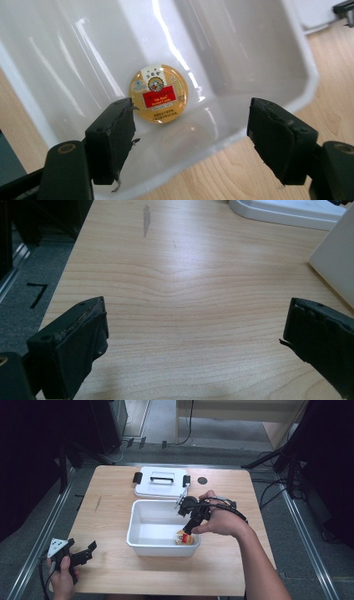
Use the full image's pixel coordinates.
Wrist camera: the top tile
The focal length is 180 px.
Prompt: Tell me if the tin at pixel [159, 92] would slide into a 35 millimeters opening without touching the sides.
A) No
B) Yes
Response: A)

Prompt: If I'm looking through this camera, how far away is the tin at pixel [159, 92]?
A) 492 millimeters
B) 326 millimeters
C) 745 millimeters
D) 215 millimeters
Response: D)

